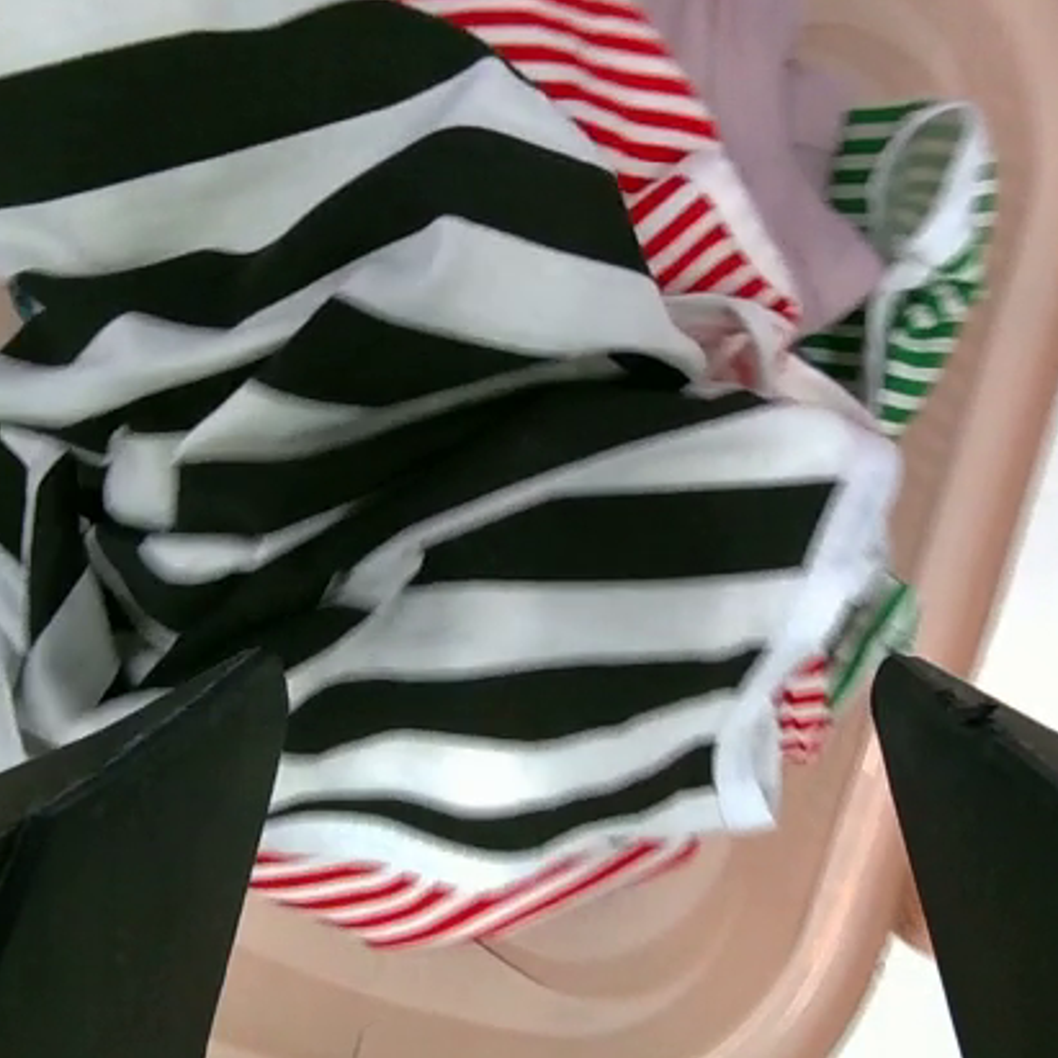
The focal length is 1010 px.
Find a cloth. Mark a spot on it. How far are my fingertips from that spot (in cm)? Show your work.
Where the fingertips would meet: pixel (587, 672), depth ≈ 14.9 cm
Cloth: pixel (353, 405), depth ≈ 17.6 cm
Forward = object depth - fingertip depth = 17.6 - 14.9 = 2.7 cm
Right of the fingertips ≈ -4.1 cm
Down from the fingertips ≈ -4.3 cm
Straight-line distance = sqrt(forward^2 + right^2 + down^2) = sqrt(2.7^2 + (-4.1)^2 + (-4.3)^2) = 6.5 cm
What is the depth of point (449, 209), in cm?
17.0
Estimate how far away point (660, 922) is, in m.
0.37
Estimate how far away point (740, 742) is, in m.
0.26
